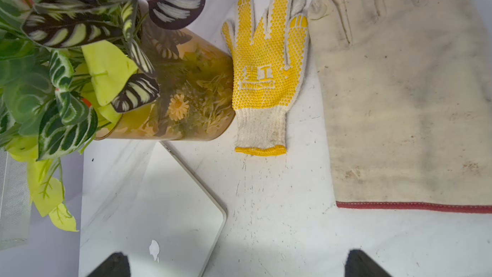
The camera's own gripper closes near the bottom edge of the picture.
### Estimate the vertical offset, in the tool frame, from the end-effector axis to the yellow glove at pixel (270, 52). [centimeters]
Up by 2.8 centimeters.

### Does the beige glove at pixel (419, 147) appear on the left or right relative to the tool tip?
Right.

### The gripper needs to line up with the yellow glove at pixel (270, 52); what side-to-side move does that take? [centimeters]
Right by 4.6 centimeters.

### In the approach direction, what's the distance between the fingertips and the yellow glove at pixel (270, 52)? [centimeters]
About 26.5 centimeters.

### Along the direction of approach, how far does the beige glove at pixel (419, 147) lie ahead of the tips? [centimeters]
About 11.4 centimeters.

